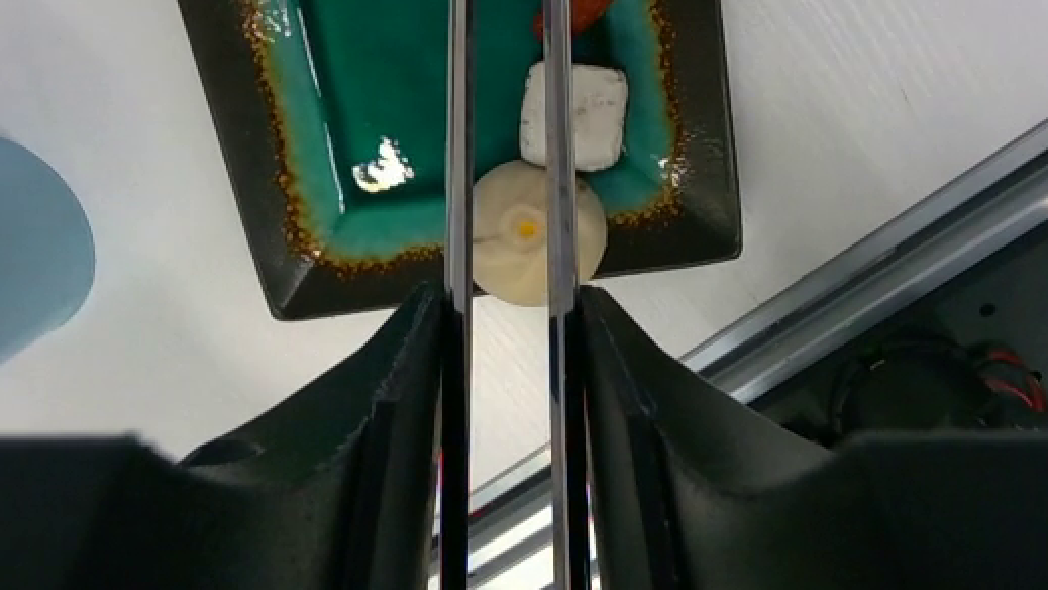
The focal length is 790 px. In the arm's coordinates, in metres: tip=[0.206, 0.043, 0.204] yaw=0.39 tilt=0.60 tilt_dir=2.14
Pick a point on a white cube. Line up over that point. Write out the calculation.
White cube: pixel (600, 91)
Going straight down, the gripper lands at: (567, 137)
Error right in the picture ≈ 0.013 m
Error up in the picture ≈ 0.018 m
Picture right, in the arm's axes = (cos(yaw), sin(yaw)) = (cos(0.39), sin(0.39)) = (0.925, 0.380)
Picture up, in the arm's axes = (-sin(yaw), cos(yaw)) = (-0.380, 0.925)
Move = error right * picture right + error up * picture up = 0.013 * (0.925, 0.380) + 0.018 * (-0.380, 0.925) = (0.005, 0.022) m
New position = tip + move = (0.206, 0.043) + (0.005, 0.022) = (0.211, 0.065) m
Distance to move = sqrt(0.005^2 + 0.022^2) = 0.023 m
Lined up to begin with (within 0.02 m)? 0.023 >= 0.02, so no
